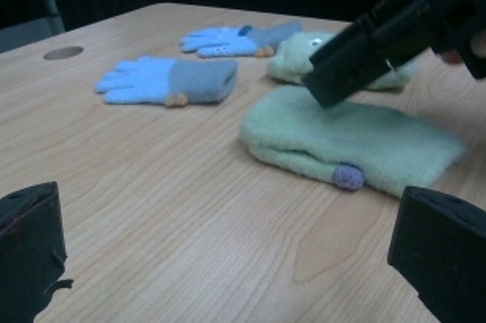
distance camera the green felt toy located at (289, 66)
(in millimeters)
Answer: 281
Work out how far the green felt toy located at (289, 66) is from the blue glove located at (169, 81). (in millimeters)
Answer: 100
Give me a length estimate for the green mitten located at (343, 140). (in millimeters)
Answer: 106
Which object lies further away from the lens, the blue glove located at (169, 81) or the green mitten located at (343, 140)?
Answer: blue glove
